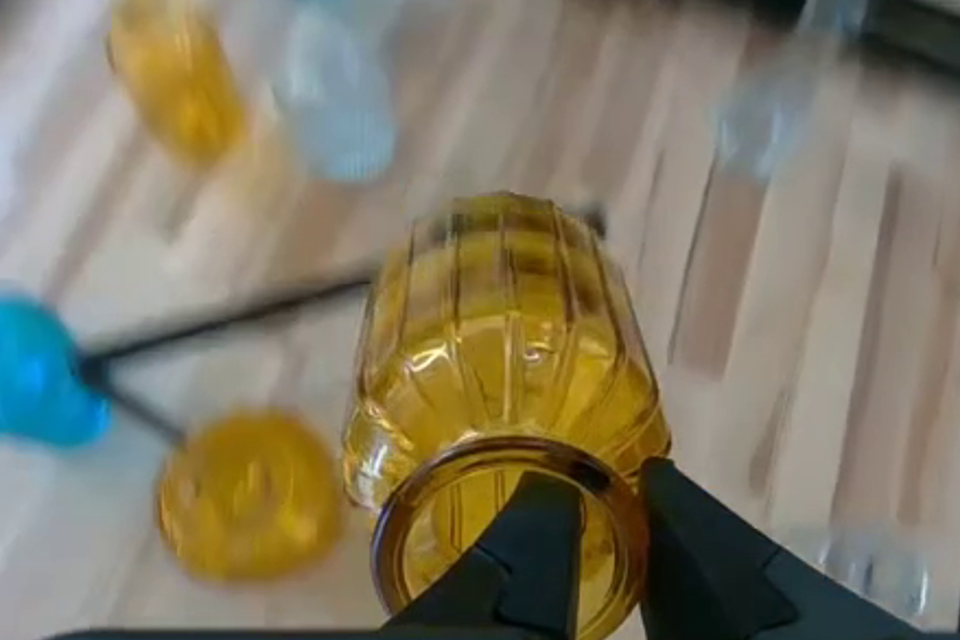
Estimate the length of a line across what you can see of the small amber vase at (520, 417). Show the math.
Physical span ≈ 4.9 cm
Edges: (358, 386), (667, 445)
Span in pixels = sqrt((667 - 358)^2 + (445 - 386)^2) = 315 px
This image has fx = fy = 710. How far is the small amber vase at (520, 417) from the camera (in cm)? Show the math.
Depth = focal length * physical span / span in pixels = 710 * 4.9 / 315 = 11.0 cm
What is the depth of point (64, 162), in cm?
44.3
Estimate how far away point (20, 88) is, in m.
0.453
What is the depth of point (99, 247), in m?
0.431
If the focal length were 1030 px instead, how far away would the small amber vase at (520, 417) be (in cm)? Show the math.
Depth = focal length * physical span / span in pixels = 1030 * 4.9 / 315 = 16.0 cm
